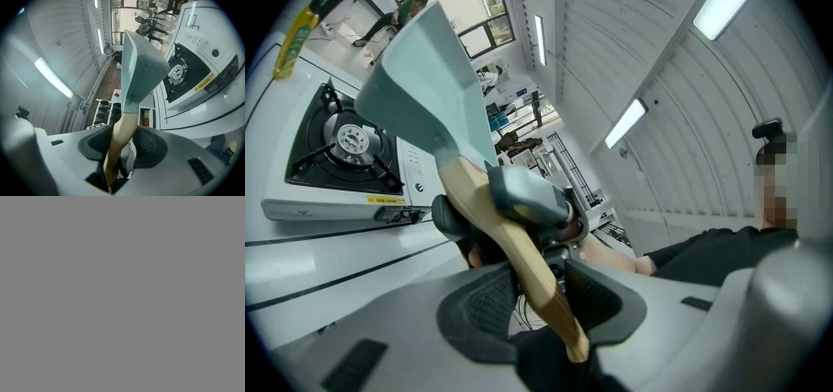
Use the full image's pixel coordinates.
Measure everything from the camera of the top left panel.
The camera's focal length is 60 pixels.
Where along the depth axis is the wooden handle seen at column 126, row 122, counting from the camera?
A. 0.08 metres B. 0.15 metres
A.
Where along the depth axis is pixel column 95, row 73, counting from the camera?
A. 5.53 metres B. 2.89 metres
B.
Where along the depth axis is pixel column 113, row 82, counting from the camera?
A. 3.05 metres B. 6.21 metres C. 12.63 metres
A.
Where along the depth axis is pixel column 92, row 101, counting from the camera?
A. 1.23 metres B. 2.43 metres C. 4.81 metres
B.
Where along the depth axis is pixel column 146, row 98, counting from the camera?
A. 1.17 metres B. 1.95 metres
B.
